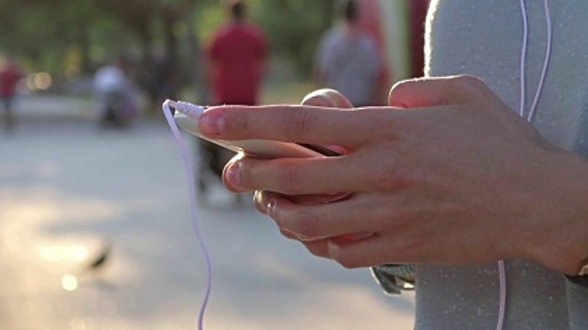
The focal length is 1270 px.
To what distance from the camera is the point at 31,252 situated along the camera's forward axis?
10045 mm

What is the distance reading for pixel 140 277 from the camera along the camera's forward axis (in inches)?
339

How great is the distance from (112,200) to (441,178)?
506 inches

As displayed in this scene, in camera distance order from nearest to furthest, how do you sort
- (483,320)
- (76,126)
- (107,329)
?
(483,320)
(107,329)
(76,126)

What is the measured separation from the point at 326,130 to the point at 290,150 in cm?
8

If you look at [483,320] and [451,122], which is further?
[483,320]

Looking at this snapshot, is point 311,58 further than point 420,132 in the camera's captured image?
Yes

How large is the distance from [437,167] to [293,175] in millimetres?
138

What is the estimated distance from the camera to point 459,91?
119cm

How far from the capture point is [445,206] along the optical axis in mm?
1170

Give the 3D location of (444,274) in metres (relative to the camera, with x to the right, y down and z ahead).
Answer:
(0.17, 0.12, 1.42)

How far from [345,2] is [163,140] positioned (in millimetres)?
14292

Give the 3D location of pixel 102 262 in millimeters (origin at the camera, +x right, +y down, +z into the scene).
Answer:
(-1321, 673, 8733)

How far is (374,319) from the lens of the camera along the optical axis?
6.99m

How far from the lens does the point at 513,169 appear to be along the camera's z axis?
3.82 feet

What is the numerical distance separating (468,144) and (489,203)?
0.19 feet

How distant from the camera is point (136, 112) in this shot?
31226 millimetres

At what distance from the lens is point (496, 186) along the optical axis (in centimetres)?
116

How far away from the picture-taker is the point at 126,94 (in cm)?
3002

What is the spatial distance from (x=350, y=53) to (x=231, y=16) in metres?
1.65

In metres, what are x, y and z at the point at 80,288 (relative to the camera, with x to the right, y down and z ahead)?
(-1.40, 0.82, 8.31)

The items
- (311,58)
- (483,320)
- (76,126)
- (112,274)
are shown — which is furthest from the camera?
(311,58)
